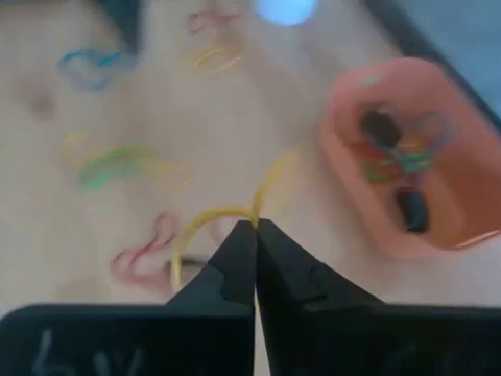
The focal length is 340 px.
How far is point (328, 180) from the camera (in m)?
0.391
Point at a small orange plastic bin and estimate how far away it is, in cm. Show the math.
Location: (478, 186)
Endpoints: (351, 198), (486, 121)
Span in pixels = √((486 - 351)² + (198 - 121)²) = 155 px
True span ≈ 15.7 cm
Distance = focal length × true span / span in pixels = 340 × 15.7 / 155 = 34.4 cm
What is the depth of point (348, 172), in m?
0.345
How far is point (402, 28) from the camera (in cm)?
52.4
